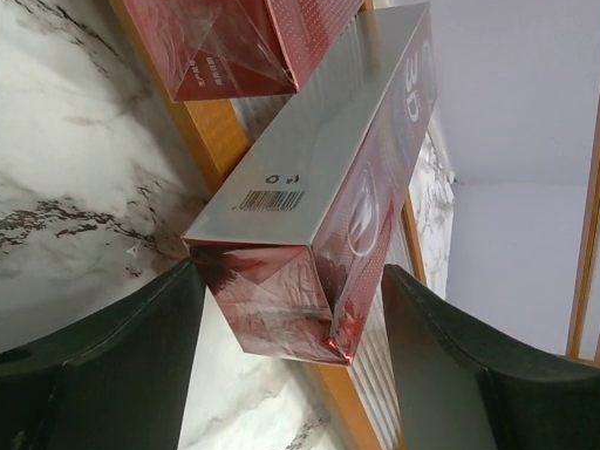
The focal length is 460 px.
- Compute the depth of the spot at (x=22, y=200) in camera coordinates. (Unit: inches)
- 4.7 in
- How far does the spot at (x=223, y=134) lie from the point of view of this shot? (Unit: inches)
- 6.0 in
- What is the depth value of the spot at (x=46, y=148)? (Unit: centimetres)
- 12.5 cm
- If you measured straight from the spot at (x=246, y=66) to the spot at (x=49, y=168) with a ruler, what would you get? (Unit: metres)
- 0.062 m
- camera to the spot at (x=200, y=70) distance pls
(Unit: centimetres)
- 11.8 cm
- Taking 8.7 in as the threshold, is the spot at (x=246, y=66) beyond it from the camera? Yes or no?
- no
